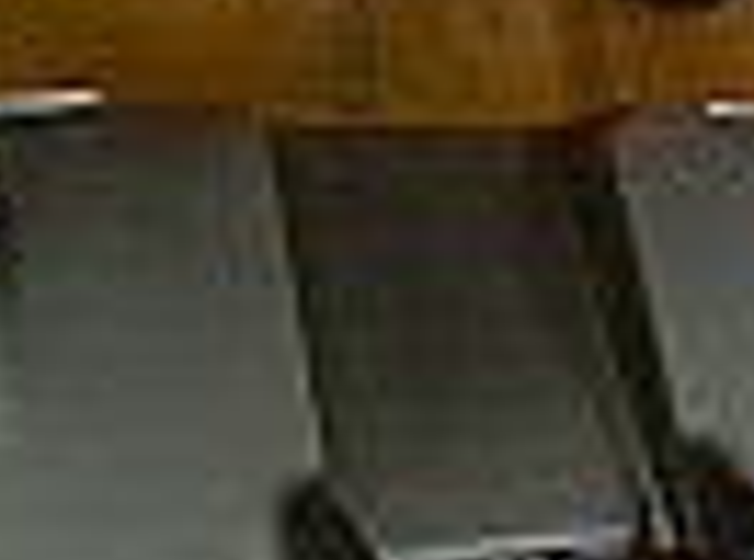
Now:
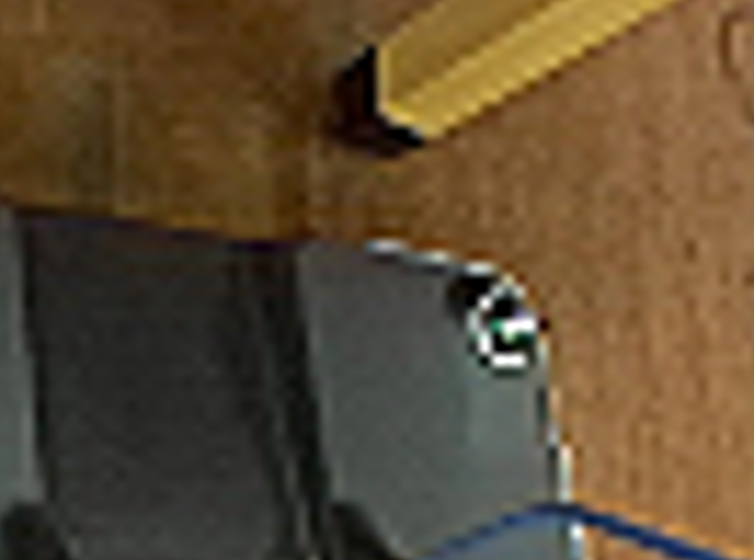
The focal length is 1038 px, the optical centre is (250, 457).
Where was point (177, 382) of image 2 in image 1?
[474, 314]
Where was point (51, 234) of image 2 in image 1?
[311, 157]
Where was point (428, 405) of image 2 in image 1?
out of view
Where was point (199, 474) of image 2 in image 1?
[512, 421]
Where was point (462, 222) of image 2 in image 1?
out of view
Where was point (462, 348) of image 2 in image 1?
out of view
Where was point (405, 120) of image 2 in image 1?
out of view
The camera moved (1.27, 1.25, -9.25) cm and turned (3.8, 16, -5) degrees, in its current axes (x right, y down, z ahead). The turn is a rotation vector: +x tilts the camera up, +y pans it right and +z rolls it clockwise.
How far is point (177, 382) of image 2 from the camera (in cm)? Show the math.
Match in image 1: (474, 314)
Lens distortion: small
With the camera's turn undone = (474, 314) rotated by (-3.8, -16, 5) degrees = (189, 393)
Parallax in x = 189 - 177 = 12 px
Pixels from centre = 189 - 250 = -61 px
Depth = (focal length * move right - pixels from centre * move ahead) / parallax = (1038 * 1.27 - (-61) * (-9.25)) / 12 = (1318.26 - 564.25) / 12 = 754.01 / 12 = 62.8 cm
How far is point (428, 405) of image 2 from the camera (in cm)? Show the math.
Match in image 1: out of view, so can't triangulate
Depth by eye: about 71.4 cm
